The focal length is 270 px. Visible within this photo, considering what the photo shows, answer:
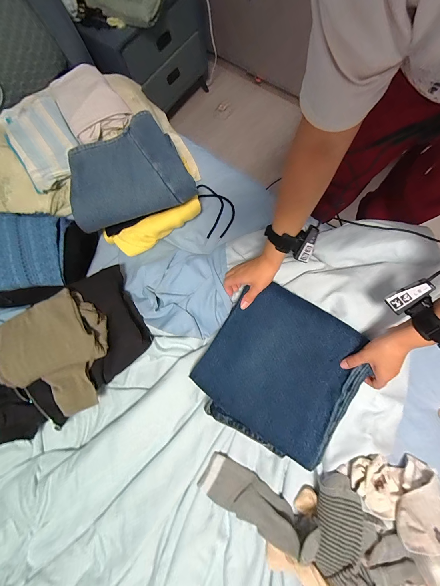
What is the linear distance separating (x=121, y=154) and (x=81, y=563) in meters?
0.809

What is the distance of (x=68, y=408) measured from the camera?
573 millimetres

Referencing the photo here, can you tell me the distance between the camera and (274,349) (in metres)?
0.534

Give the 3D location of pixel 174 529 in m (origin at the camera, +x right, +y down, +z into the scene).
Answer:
(-0.081, 0.434, 0.572)

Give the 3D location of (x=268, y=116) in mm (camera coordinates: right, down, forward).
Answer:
(240, -869, 1169)

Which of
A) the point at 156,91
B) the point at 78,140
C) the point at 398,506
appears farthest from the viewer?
the point at 156,91

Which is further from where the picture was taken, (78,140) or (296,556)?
(78,140)

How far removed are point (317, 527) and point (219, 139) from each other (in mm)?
1379

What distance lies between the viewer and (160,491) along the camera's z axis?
58.8 centimetres

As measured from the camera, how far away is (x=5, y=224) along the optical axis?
58.1cm

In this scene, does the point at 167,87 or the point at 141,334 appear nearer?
the point at 141,334

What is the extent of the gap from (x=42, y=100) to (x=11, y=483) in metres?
0.895

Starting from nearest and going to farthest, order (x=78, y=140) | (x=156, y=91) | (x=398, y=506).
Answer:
(x=398, y=506)
(x=78, y=140)
(x=156, y=91)

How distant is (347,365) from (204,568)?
461 millimetres

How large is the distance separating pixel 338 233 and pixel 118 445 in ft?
2.191

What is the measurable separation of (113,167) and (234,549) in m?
0.786

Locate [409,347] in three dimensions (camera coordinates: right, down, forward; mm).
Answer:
(300, 80, 417)

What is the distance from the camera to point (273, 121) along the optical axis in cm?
115.5

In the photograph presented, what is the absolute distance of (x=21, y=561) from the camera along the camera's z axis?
23.55 inches

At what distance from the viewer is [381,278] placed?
532mm

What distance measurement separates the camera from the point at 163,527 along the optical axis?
58.0cm

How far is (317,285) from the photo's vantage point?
559 mm

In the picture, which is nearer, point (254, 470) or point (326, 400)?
point (326, 400)
